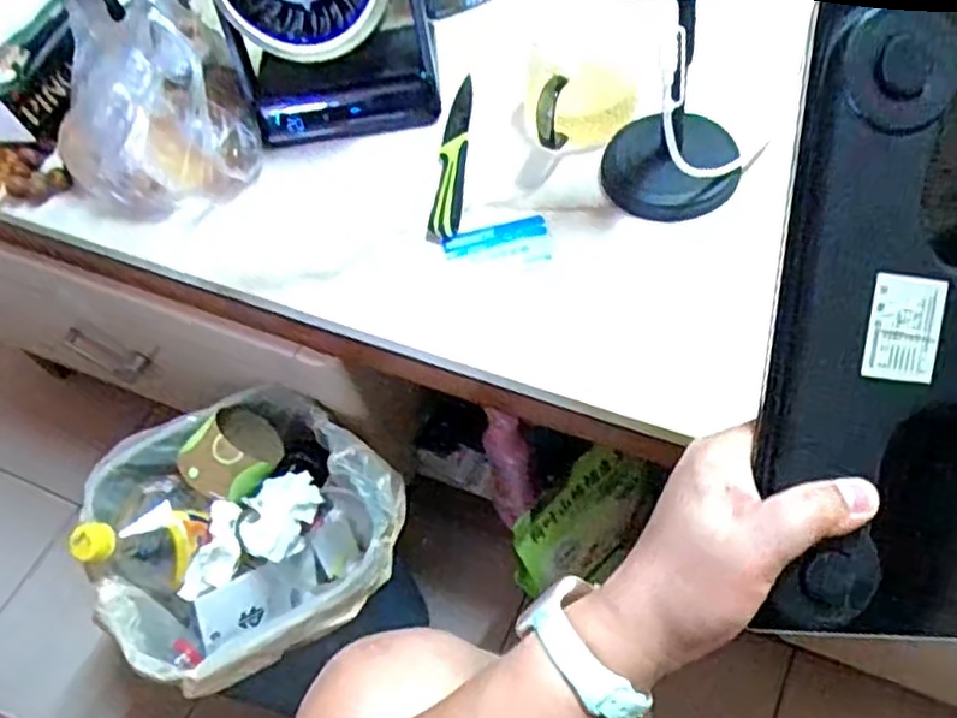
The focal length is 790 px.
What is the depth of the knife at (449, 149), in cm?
67.4
